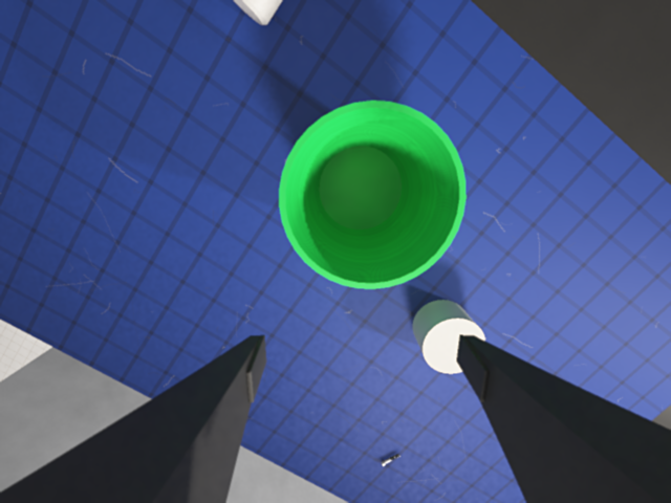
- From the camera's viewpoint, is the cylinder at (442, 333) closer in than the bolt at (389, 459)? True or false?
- true
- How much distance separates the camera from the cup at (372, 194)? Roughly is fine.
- around 23 centimetres
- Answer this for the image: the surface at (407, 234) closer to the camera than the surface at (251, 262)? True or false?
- true
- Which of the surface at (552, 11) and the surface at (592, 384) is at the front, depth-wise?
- the surface at (552, 11)
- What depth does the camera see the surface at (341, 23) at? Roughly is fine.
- around 20 centimetres
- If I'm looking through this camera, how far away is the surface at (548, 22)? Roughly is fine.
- around 20 centimetres
